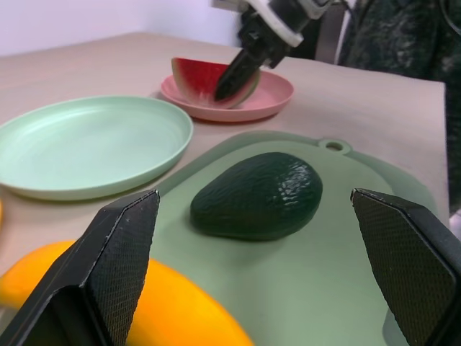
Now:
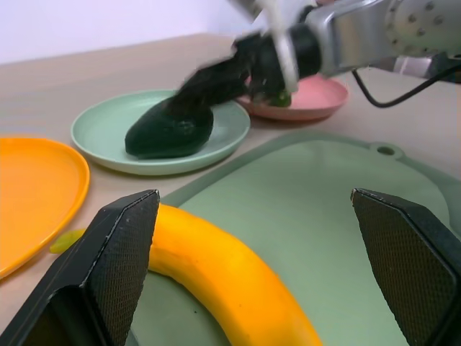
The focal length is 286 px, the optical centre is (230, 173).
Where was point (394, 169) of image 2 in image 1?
[344, 165]
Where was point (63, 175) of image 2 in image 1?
out of view
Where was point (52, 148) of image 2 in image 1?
out of view
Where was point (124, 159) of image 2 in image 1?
[49, 183]
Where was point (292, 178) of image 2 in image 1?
hidden
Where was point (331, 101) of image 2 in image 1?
[278, 98]
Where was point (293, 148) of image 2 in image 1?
[241, 152]
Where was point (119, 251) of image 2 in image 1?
on the gripper
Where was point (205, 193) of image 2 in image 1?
hidden
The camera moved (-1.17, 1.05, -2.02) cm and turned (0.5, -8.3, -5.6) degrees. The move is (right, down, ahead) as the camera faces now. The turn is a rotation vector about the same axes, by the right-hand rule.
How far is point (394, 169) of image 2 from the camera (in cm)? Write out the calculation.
In image 1: (344, 165)
Lens distortion: small
With the camera's turn undone = (344, 165) rotated by (-0.5, 8.3, 5.6) degrees = (395, 181)
Shift in y = 181 - 169 = 12 px
Pixels from centre = 181 - 173 = 8 px
Depth = (focal length * move down - pixels from centre * move ahead) / shift = (286 * 1.05 - 8 * (-2.02)) / 12 = (300.3 - (-16.16)) / 12 = 316.46 / 12 = 26.4 cm
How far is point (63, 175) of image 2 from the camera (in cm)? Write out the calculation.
In image 1: out of view, so can't triangulate
Depth by eye ~ 23.6 cm
